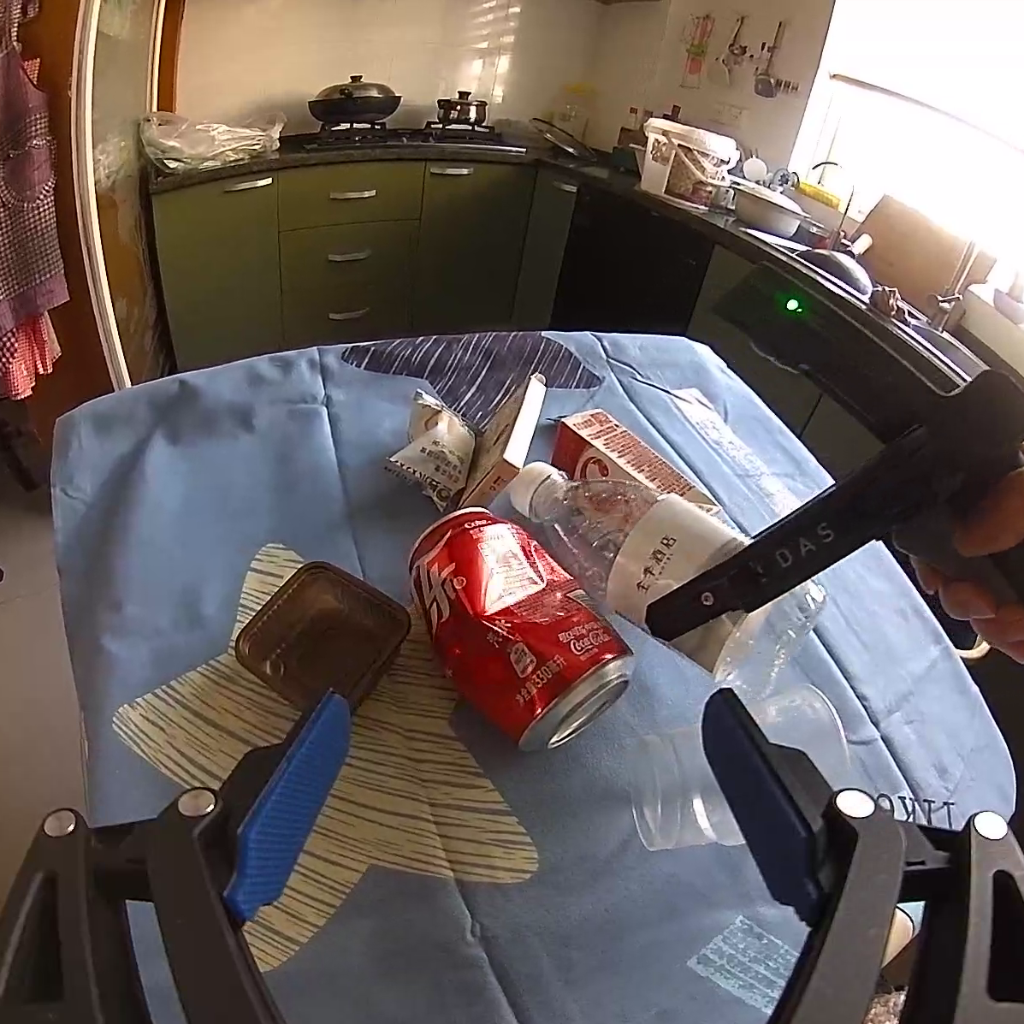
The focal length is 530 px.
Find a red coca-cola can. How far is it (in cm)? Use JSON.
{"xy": [522, 647], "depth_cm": 21.3}
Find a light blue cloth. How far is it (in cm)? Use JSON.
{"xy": [622, 979], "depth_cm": 17.2}
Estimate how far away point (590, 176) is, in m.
1.238
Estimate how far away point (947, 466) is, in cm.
12.1
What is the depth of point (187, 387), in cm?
34.8
